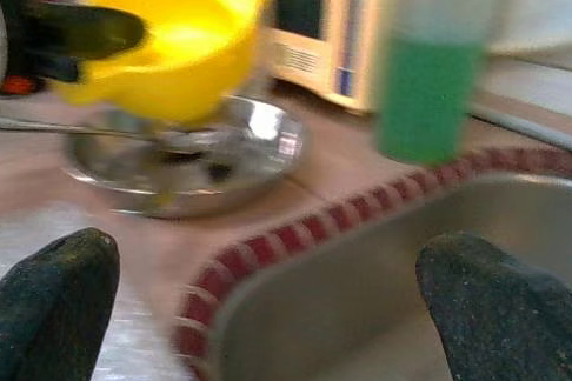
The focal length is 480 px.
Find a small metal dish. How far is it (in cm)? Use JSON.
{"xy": [212, 173], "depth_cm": 31.4}
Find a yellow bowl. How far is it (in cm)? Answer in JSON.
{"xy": [199, 7], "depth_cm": 30.0}
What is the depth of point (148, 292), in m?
0.223
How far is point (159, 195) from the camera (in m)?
0.256
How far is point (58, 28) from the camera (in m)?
0.228
